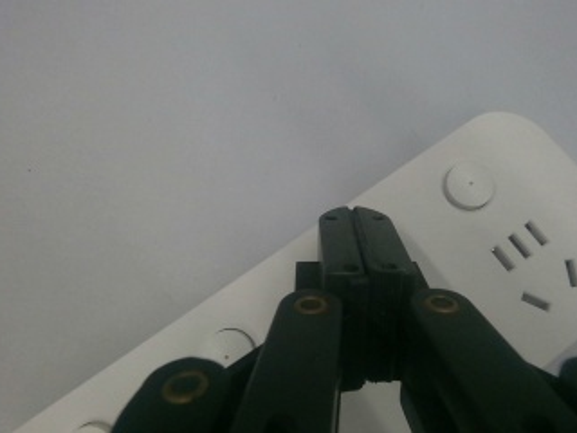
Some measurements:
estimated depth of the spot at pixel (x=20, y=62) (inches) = 6.9
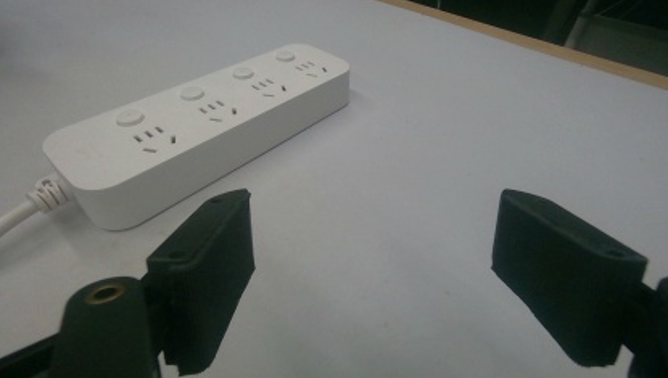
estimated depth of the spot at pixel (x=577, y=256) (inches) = 2.7
